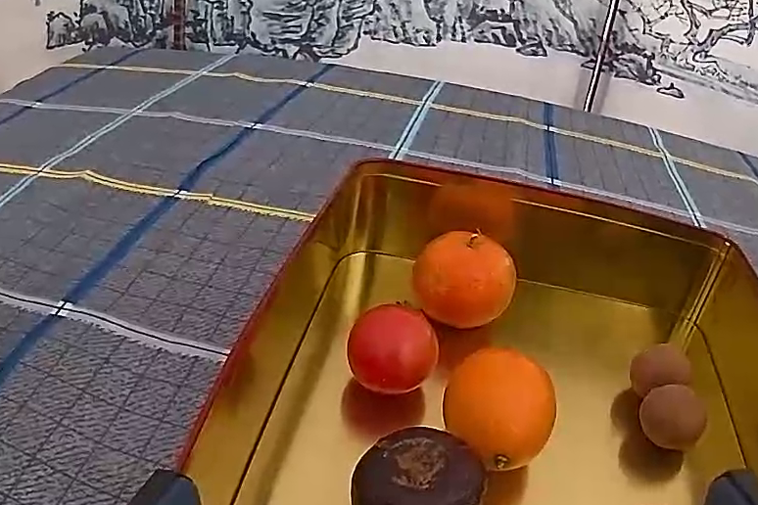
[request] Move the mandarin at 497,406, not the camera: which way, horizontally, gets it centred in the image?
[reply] Left.
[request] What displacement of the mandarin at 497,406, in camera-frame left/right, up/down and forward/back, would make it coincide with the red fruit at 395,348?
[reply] Left: 32 mm; up: 15 mm; forward: 20 mm.
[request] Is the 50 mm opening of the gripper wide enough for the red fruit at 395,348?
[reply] Yes.
